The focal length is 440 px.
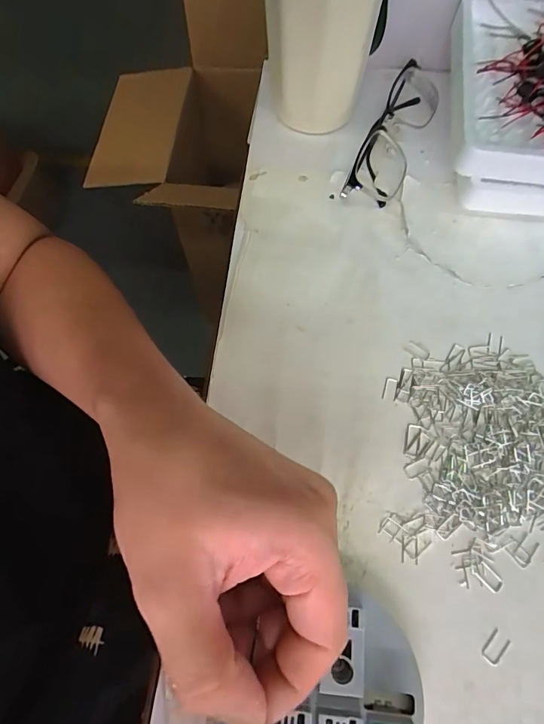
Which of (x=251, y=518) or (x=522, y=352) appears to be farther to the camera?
(x=522, y=352)

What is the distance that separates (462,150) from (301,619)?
0.29 meters

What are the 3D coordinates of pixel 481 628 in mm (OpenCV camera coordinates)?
(112, 142, 234)

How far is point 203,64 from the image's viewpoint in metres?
0.81

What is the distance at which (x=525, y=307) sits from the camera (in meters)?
0.31

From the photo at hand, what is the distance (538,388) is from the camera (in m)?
0.28

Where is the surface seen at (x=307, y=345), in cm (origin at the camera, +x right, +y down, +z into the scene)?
(2.4, -1.1, 29.6)

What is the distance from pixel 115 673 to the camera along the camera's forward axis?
349mm

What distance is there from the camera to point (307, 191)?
1.134ft

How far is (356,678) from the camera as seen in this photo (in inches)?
8.27

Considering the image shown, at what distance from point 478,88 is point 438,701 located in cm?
38.5

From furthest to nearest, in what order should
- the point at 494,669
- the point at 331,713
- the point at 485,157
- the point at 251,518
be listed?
the point at 485,157
the point at 494,669
the point at 331,713
the point at 251,518

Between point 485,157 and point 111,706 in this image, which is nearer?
point 485,157

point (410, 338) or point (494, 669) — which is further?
point (410, 338)

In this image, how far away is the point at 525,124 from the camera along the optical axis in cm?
30.3

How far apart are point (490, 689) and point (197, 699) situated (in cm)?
17.2

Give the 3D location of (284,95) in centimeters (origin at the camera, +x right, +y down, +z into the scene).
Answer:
(1.0, -21.0, 34.5)

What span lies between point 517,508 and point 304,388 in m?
0.14

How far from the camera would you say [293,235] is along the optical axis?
1.100 feet

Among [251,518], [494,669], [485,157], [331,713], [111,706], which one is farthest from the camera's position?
[111,706]

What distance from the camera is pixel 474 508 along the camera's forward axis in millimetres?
255

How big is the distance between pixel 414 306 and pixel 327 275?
0.07 meters

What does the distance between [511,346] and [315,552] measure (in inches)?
8.73
